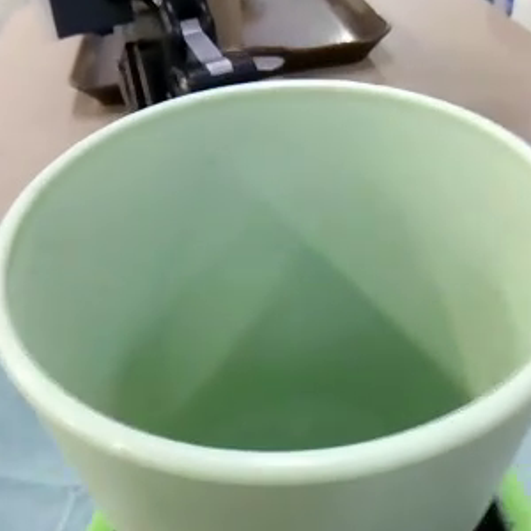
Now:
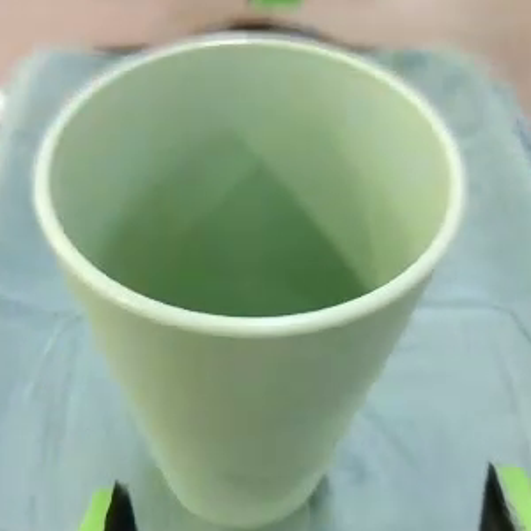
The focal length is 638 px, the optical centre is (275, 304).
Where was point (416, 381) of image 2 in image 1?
hidden
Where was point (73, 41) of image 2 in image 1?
hidden
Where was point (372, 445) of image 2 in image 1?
out of view
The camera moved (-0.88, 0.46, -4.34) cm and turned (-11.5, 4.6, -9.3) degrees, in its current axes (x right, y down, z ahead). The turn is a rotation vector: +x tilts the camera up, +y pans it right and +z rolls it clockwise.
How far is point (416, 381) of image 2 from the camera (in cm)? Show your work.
Match in image 1: hidden, so can't triangulate
Depth ≈ 27.7 cm
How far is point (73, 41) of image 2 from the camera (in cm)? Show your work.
Match in image 1: hidden, so can't triangulate
Depth ≈ 42.6 cm
